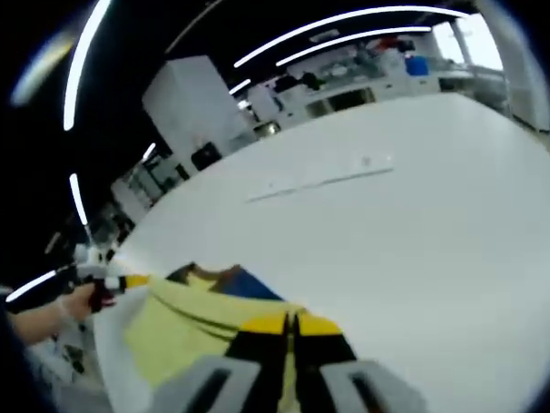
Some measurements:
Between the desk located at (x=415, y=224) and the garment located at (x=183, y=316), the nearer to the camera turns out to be the desk.
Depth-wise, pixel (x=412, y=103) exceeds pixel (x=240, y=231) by 152 mm.
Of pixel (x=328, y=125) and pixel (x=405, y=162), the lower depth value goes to pixel (x=405, y=162).
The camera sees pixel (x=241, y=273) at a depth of 227 mm.
